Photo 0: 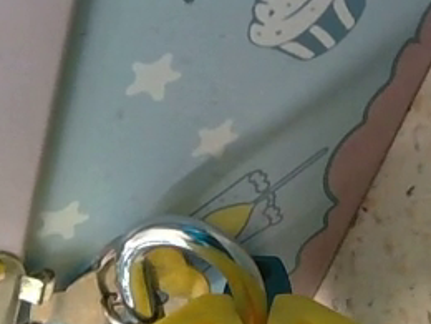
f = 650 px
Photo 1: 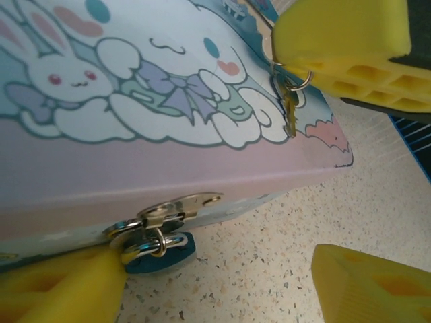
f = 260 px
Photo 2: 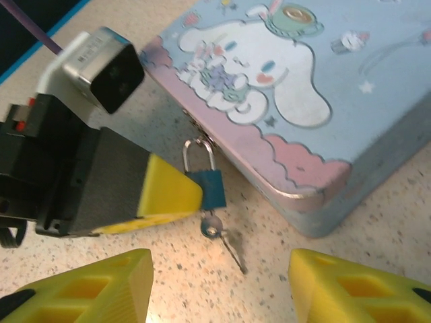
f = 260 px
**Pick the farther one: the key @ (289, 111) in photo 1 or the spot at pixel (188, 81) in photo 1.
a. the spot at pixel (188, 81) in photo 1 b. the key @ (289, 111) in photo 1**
b

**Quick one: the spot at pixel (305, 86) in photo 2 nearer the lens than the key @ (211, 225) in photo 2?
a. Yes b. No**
a

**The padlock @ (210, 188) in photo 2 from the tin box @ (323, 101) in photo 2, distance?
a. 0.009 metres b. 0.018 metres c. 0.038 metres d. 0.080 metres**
d

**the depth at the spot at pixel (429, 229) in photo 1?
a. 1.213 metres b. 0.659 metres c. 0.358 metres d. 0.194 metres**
c

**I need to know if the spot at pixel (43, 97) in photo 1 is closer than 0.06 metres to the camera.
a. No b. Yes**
b

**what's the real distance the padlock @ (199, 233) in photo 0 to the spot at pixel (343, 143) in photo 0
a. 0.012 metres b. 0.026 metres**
b

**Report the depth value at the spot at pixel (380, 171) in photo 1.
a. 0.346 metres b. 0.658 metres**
a

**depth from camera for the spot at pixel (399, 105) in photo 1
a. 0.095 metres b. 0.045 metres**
a

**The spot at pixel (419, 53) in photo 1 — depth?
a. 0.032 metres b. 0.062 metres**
b

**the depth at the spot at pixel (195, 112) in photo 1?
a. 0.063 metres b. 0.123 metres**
a

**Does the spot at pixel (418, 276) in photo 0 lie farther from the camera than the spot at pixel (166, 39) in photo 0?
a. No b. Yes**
b

